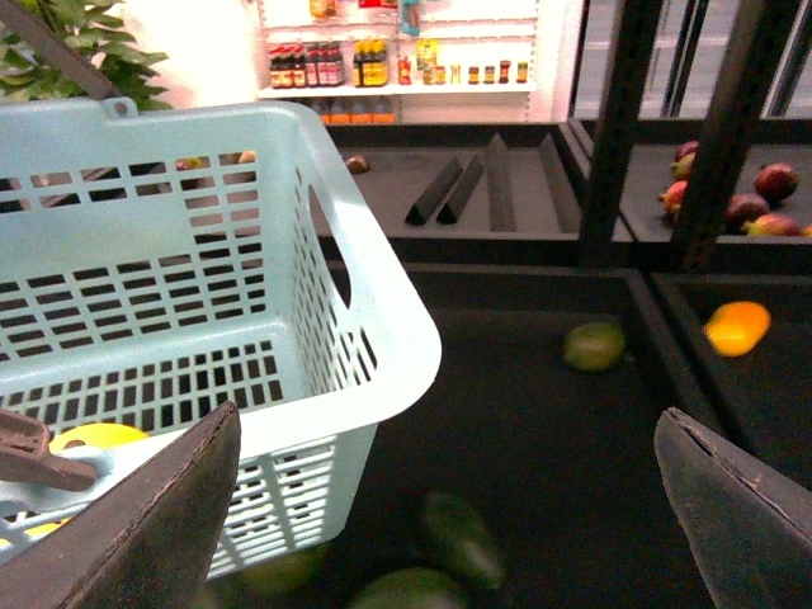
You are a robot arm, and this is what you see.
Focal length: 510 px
the green fruit seen at (594, 347) width	0.085 m
depth reading for the orange fruit seen at (736, 325)	0.729 m
d(the orange fruit seen at (736, 325), the green fruit seen at (594, 347))	0.224 m
